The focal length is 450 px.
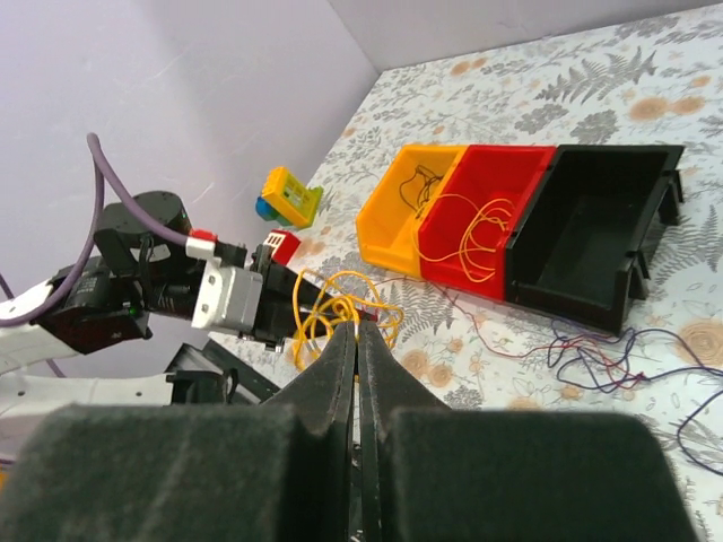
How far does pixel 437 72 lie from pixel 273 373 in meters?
0.651

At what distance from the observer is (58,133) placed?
684mm

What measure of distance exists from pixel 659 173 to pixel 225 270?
416 mm

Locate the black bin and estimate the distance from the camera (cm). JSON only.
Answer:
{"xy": [565, 296], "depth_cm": 42.8}

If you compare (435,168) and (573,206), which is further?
(435,168)

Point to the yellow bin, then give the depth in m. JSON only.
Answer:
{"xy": [384, 243], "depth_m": 0.669}

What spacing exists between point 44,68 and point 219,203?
0.339m

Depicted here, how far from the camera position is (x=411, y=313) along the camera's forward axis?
0.588 metres

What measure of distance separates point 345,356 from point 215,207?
2.738 ft

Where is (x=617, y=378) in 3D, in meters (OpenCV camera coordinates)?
(0.235, 0.095, 0.404)

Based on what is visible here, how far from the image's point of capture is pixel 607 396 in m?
0.402

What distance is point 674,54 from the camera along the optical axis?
22.11 inches

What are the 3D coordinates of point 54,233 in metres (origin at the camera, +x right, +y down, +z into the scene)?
(-0.493, -0.069, 0.705)

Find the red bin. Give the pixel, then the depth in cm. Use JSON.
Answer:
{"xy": [452, 262], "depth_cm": 57.2}

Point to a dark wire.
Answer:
(424, 181)

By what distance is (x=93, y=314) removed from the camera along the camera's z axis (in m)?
0.375

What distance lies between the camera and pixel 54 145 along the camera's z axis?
0.684 m

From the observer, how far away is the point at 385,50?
0.962m

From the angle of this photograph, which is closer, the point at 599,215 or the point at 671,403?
the point at 671,403

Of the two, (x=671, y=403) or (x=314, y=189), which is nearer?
(x=671, y=403)

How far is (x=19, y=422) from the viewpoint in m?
0.480
